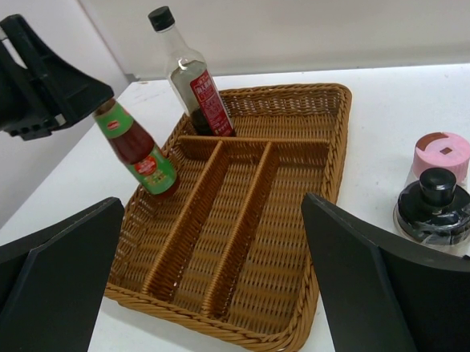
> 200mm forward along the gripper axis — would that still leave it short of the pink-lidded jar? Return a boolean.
False
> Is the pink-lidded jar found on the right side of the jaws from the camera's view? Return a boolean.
True
